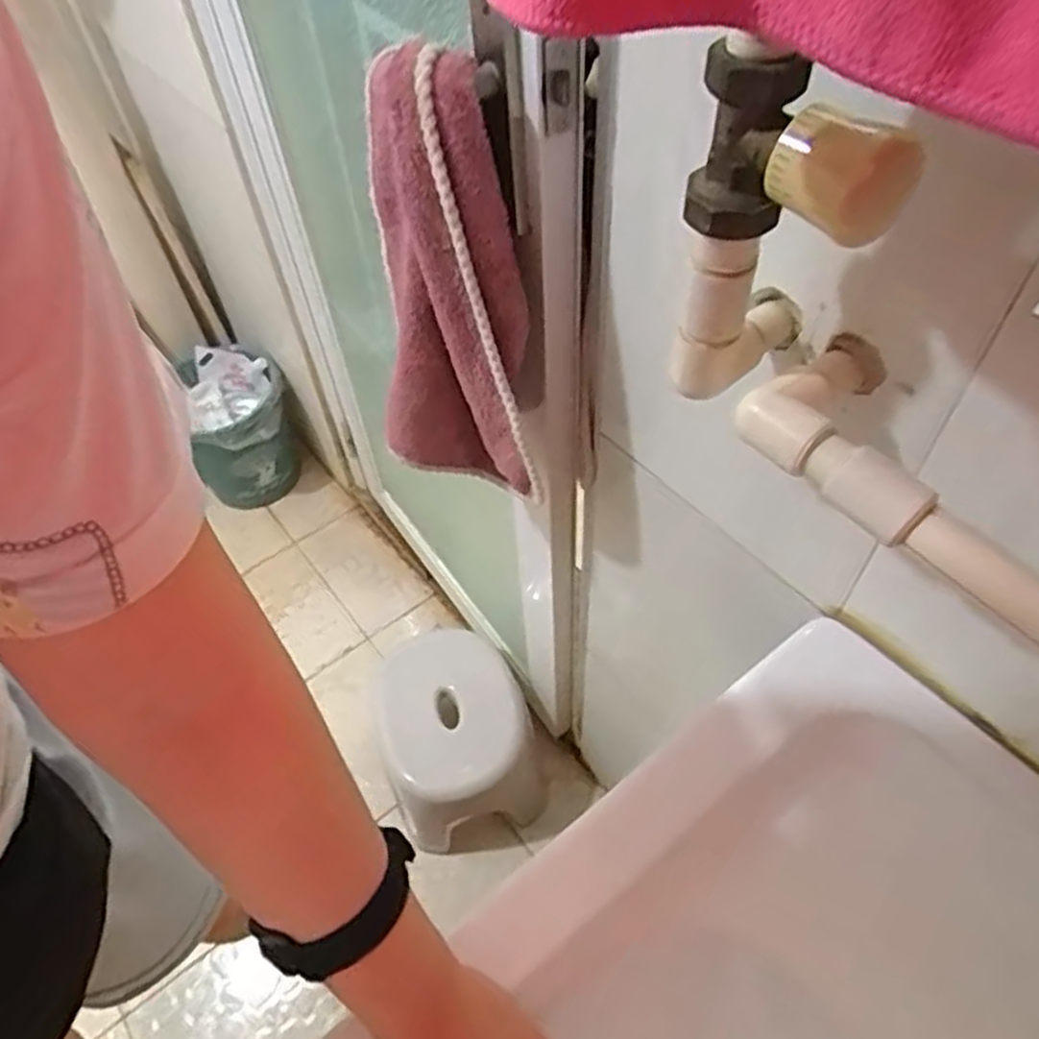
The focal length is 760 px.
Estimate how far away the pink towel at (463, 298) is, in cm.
58.4
